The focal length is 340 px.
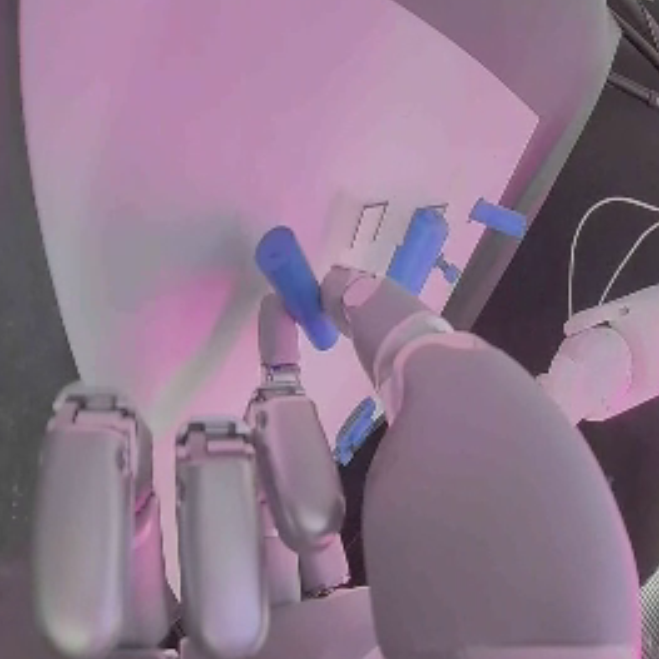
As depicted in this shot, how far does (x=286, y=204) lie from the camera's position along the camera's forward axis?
126 millimetres

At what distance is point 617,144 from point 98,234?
0.851m

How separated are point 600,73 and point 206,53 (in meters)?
0.650

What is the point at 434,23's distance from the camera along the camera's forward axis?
12.6 cm

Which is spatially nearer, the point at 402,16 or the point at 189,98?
the point at 189,98

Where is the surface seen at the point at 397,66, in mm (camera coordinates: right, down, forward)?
(26, -89, 126)

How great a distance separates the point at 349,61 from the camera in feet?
0.356

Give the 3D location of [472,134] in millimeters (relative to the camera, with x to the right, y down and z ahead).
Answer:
(94, -109, 206)

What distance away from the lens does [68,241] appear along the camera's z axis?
7.2 centimetres

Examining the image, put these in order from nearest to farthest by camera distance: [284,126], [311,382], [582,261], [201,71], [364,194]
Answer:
[201,71] < [284,126] < [364,194] < [311,382] < [582,261]

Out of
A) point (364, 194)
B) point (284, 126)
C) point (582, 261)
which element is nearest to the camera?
point (284, 126)

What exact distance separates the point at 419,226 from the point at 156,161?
5.03 inches

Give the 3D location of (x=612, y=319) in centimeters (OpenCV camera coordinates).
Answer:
(33.5, -2.2, 31.7)

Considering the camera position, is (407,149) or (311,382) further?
(311,382)

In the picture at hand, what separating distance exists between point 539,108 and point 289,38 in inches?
12.59

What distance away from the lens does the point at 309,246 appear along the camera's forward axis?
0.151m

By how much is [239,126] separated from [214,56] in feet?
0.064

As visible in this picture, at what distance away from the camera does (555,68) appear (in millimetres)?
255

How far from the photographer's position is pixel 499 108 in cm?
21.8

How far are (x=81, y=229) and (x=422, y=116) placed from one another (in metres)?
0.151

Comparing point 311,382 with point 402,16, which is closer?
point 402,16

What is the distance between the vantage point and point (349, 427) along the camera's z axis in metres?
0.371

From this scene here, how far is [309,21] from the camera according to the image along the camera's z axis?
3.52 inches
